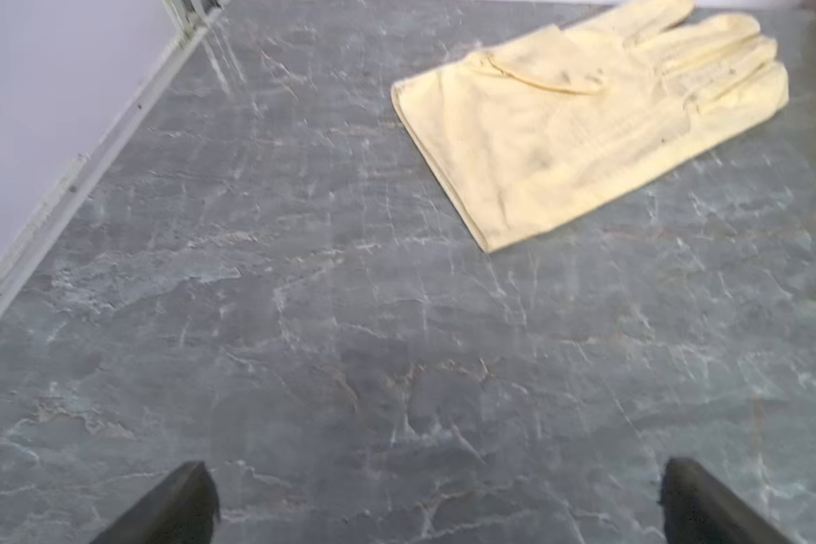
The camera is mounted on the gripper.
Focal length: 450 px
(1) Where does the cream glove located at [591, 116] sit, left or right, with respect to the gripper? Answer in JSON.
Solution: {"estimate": "right"}
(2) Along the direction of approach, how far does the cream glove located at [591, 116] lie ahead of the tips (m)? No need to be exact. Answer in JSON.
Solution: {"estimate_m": 0.21}
